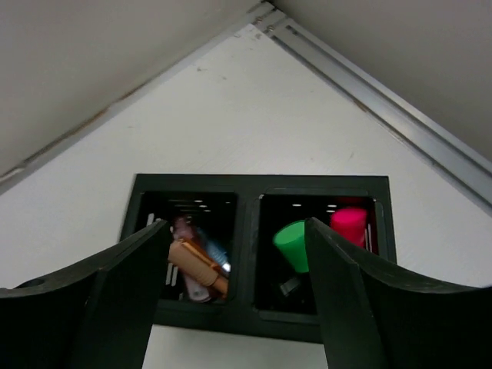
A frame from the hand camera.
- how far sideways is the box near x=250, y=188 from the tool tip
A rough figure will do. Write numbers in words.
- Seven millimetres right
